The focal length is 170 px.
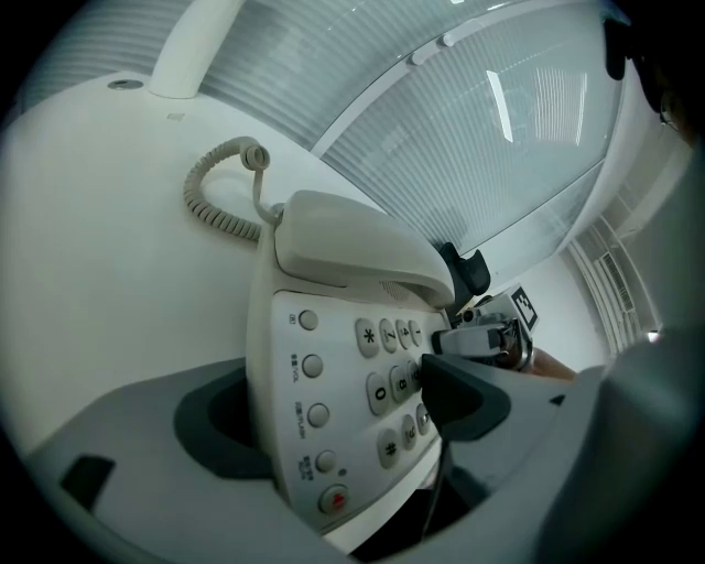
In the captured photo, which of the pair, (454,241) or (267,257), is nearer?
(267,257)

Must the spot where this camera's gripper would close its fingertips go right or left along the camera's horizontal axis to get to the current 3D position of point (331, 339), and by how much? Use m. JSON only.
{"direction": "left", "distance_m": 0.021}

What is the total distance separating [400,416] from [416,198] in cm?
62.9

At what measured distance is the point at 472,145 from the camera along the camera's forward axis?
373mm

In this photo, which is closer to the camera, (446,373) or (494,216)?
(446,373)

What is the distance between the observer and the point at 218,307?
8.9 centimetres

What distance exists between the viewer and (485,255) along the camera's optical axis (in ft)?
3.40

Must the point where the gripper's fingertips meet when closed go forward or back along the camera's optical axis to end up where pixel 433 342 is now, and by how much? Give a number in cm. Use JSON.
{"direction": "forward", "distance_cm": 2.1}

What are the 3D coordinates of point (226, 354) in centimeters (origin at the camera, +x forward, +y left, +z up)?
(8.2, 7.7, -4.5)

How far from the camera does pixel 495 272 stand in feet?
4.80

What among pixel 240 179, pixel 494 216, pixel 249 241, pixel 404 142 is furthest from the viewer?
pixel 494 216

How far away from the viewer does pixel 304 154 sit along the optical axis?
0.28m

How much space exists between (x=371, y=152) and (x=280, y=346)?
1.625ft

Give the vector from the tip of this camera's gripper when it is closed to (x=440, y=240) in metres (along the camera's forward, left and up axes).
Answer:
(0.688, -0.444, 0.263)

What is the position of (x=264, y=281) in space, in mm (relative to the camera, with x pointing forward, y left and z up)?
(84, 48, 0)

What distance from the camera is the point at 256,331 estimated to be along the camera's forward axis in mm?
73

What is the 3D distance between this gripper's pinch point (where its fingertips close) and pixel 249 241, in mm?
127

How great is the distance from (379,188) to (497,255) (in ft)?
4.09

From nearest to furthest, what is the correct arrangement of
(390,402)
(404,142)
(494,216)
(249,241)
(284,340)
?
(284,340)
(390,402)
(249,241)
(404,142)
(494,216)

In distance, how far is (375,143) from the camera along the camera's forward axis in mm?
361

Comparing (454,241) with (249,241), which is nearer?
(249,241)

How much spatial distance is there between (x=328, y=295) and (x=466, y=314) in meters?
0.20

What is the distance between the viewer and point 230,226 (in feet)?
0.34

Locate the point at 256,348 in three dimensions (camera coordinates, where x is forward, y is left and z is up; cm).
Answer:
(6.9, 4.6, -3.2)

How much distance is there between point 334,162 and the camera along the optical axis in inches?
15.36

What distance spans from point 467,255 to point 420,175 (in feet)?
2.41

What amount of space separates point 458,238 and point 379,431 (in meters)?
0.97
